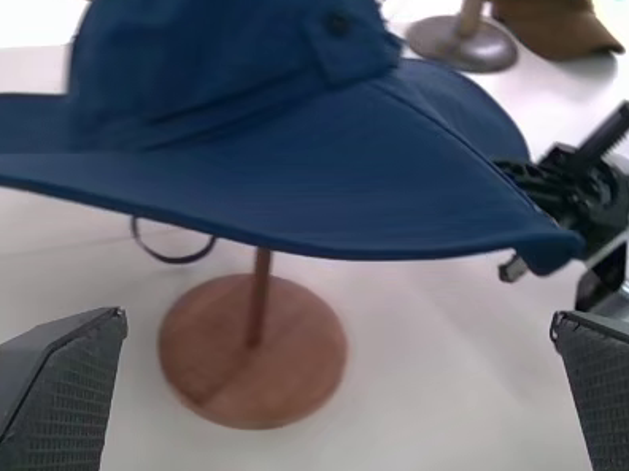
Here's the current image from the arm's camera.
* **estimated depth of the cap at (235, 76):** 27 centimeters
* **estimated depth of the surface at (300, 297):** 48 centimeters
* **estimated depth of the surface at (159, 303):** 46 centimeters
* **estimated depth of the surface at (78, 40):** 30 centimeters
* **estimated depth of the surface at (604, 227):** 35 centimeters
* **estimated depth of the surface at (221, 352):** 43 centimeters
